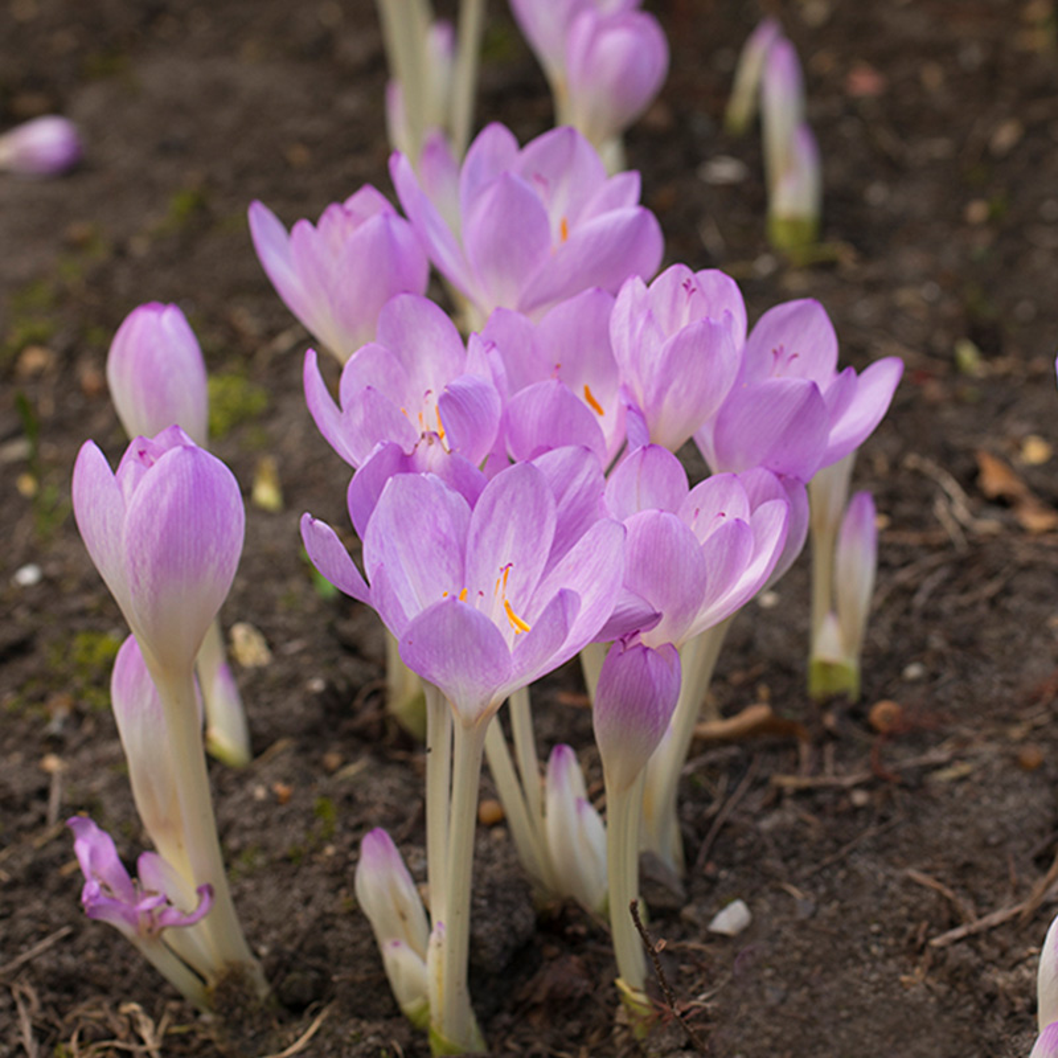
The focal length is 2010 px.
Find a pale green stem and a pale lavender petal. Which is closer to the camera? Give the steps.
Pale green stem: at (201, 823), depth ≈ 50.9 cm
Pale lavender petal: at (181, 550), depth ≈ 45.7 cm
Comparison: 45.7 < 50.9
Closer to the camera: pale lavender petal
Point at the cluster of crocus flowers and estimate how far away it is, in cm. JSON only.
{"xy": [564, 523], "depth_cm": 45.8}
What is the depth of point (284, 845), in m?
0.602
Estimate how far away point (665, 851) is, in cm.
57.0
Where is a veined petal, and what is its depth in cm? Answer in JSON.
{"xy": [459, 656], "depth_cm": 43.0}
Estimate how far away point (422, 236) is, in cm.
54.9
